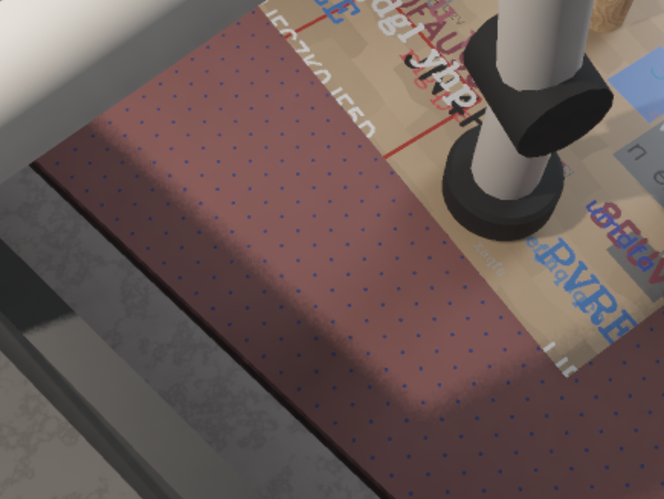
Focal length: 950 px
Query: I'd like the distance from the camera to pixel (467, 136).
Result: approximately 714 mm
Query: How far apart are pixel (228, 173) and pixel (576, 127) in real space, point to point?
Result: approximately 278 mm
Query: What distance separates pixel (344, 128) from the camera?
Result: approximately 757 mm
